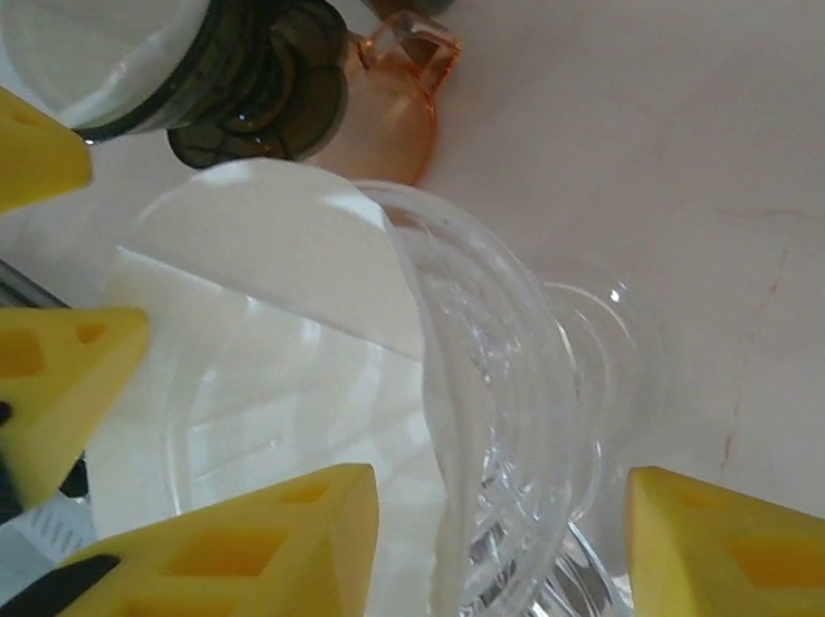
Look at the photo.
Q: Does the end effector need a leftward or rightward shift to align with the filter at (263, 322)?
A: Left.
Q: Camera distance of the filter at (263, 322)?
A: I'd estimate 14.7cm.
